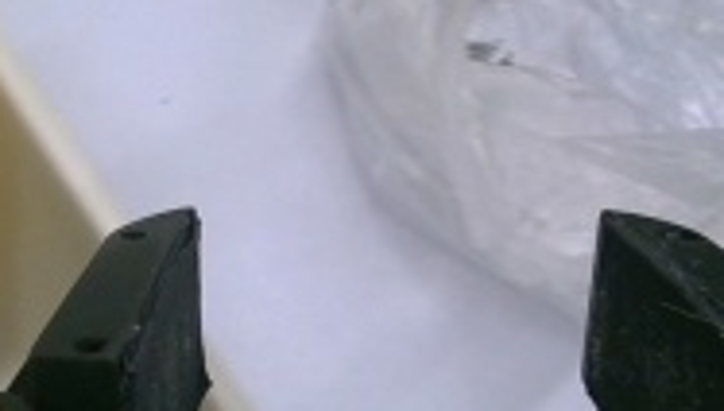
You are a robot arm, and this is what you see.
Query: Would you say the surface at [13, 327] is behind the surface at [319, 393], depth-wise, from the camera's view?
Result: no
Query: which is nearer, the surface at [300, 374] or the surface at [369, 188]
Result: the surface at [300, 374]
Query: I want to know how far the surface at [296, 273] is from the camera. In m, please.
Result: 0.227 metres
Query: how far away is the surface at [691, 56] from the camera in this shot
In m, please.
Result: 0.332 metres
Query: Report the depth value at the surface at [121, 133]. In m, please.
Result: 0.229 metres
